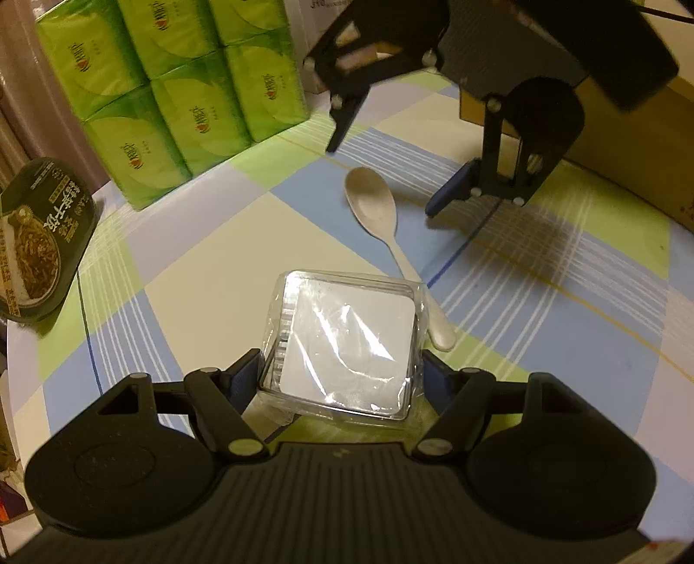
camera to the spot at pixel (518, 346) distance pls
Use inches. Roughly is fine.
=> 7
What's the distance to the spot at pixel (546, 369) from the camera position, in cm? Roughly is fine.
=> 16
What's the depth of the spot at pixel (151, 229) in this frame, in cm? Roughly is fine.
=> 29
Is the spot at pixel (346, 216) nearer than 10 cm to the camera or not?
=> no
